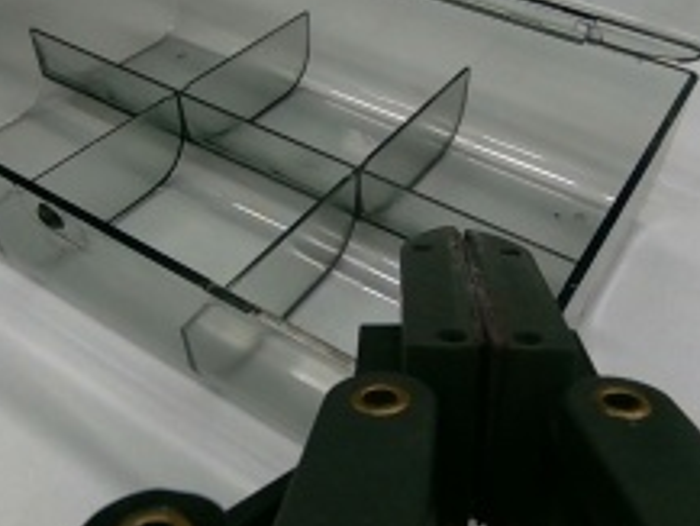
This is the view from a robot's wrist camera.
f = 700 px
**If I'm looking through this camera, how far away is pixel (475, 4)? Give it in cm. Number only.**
19.0

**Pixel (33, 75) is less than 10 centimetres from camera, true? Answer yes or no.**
No

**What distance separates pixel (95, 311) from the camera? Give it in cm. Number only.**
16.4

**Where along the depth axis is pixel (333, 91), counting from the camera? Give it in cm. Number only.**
23.3

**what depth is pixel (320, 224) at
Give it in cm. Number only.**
18.2

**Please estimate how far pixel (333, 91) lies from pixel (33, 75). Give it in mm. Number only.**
92

